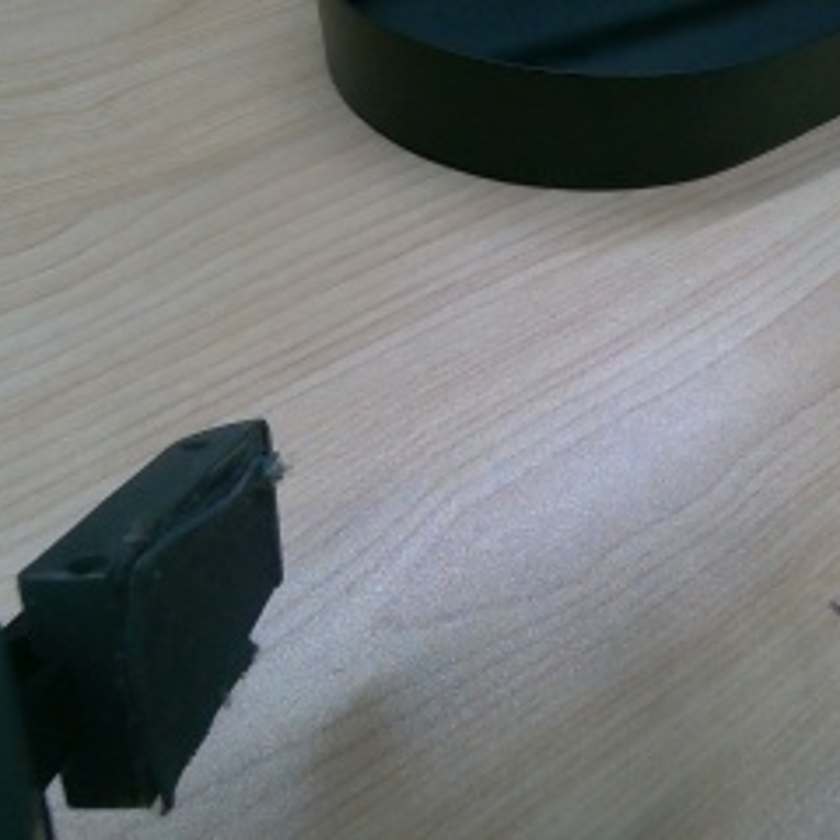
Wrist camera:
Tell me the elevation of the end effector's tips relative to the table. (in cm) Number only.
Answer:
3
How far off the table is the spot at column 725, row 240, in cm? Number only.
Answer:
0
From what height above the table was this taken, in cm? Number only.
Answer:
13
